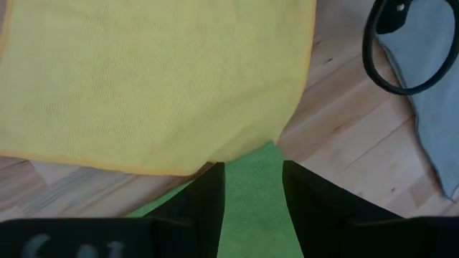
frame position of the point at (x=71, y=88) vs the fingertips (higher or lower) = higher
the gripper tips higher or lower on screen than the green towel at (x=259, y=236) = higher
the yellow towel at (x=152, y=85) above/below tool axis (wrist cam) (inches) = 0.7 up
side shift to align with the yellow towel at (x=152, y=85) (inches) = 3.6 left
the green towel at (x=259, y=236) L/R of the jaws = right
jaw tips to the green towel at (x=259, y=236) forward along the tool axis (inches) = 4.8
